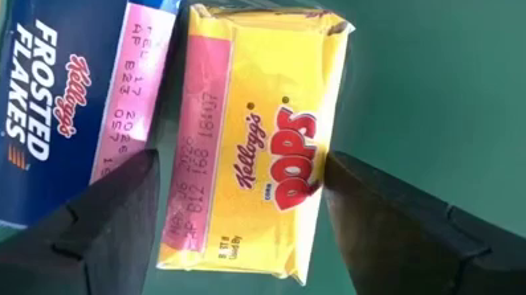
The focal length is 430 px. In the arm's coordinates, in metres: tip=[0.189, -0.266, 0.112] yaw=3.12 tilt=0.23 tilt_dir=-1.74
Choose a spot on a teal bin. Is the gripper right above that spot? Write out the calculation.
Teal bin: pixel (477, 90)
Spot straight below the gripper: (248, 170)
Offset right in the image: about 0.088 m
Offset up in the image: about 0.015 m
Image right, in the arm's axes = (cos(yaw), sin(yaw)) = (cos(3.12), sin(3.12)) = (-1.000, 0.022)
Image up, in the arm's axes = (-sin(yaw), cos(yaw)) = (-0.022, -1.000)
Move = offset right * image right + offset up * image up = 0.088 * (-1.000, 0.022) + 0.015 * (-0.022, -1.000) = (-0.088, -0.013) m
Goal = tip + move = (0.189, -0.266) + (-0.088, -0.013) = (0.101, -0.279) m
Length of the move = sqrt((-0.088)^2 + (-0.013)^2) = 0.089 m
Lined up (within 0.02 m)? 0.089 >= 0.02, so no
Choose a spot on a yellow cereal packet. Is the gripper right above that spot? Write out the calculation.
Yellow cereal packet: pixel (265, 53)
Spot straight below the gripper: (248, 170)
Offset right in the image: about 0.004 m
Offset up in the image: about 0.029 m
Image right, in the arm's axes = (cos(yaw), sin(yaw)) = (cos(3.12), sin(3.12)) = (-1.000, 0.022)
Image up, in the arm's axes = (-sin(yaw), cos(yaw)) = (-0.022, -1.000)
Move = offset right * image right + offset up * image up = 0.004 * (-1.000, 0.022) + 0.029 * (-0.022, -1.000) = (-0.005, -0.029) m
Goal = tip + move = (0.189, -0.266) + (-0.005, -0.029) = (0.184, -0.295) m
Length of the move = sqrt((-0.005)^2 + (-0.029)^2) = 0.029 m
Lined up (within 0.02 m)? 0.029 >= 0.02, so no
